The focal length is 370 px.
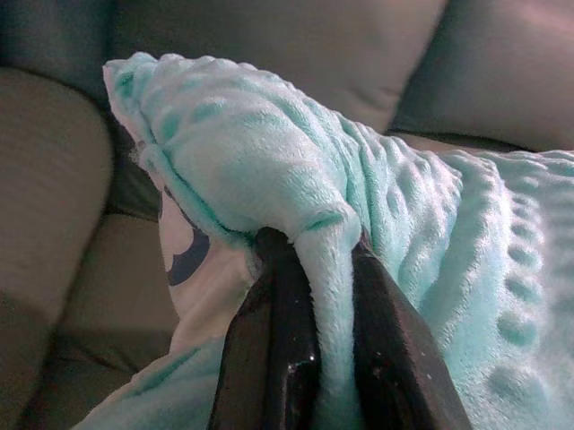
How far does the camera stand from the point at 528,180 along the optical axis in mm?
178

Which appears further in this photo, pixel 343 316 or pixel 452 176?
pixel 452 176

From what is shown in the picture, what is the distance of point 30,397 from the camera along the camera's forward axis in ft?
1.18

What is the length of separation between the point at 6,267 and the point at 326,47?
0.49 metres

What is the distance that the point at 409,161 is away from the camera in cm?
15.2

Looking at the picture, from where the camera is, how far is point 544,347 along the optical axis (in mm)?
104

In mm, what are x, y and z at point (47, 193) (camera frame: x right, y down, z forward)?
(-303, -26, 447)

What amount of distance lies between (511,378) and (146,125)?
0.466 feet

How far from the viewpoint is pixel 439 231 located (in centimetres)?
12.6

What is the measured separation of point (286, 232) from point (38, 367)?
433 millimetres

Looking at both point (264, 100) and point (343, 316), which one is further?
point (264, 100)

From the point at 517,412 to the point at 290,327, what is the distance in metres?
0.07

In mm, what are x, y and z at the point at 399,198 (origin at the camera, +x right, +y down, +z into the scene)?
(38, -5, 126)

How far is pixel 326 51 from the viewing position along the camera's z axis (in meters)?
0.55

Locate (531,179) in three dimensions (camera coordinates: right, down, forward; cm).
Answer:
(11.9, -1.7, 17.9)

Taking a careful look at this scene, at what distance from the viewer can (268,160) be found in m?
0.09

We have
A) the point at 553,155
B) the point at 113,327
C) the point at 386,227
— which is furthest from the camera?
the point at 113,327

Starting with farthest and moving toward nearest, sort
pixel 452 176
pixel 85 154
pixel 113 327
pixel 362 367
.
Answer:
pixel 85 154, pixel 113 327, pixel 452 176, pixel 362 367

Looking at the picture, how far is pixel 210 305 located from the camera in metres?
0.12

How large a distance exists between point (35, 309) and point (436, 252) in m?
0.43

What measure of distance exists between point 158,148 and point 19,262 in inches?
13.93

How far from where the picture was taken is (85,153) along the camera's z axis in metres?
0.54

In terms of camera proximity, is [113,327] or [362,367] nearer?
[362,367]
